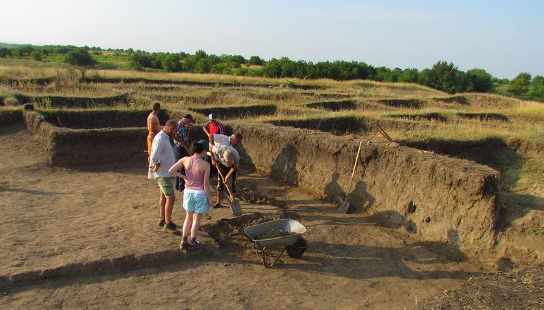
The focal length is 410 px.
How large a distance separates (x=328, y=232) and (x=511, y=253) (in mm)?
2421

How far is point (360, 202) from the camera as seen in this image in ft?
23.5

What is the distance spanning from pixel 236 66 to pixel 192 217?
42824 mm

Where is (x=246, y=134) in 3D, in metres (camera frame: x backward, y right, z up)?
(-9.60, -0.60, 0.49)

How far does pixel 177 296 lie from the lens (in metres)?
4.34

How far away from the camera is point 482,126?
39.3ft

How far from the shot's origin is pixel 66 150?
353 inches

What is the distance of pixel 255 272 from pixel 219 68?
3611 cm

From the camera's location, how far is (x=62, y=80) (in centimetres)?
2008

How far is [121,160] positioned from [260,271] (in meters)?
5.80

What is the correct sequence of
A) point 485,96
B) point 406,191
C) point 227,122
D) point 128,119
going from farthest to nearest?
point 485,96
point 128,119
point 227,122
point 406,191

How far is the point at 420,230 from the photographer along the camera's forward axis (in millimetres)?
6141

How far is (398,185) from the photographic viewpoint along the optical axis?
21.9 ft

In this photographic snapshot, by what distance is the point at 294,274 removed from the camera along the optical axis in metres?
5.02

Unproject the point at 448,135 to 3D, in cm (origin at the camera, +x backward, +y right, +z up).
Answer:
(-962, 415, 46)

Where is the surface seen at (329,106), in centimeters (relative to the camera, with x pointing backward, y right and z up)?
(-1672, 235, 198)

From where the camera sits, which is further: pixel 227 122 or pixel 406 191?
pixel 227 122

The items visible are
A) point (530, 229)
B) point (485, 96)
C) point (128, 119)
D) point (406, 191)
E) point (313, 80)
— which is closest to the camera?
point (530, 229)

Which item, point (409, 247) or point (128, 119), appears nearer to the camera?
point (409, 247)

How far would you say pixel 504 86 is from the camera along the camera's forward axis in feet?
160

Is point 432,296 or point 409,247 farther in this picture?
point 409,247

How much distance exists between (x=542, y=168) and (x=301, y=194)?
5468mm

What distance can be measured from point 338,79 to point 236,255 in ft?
118
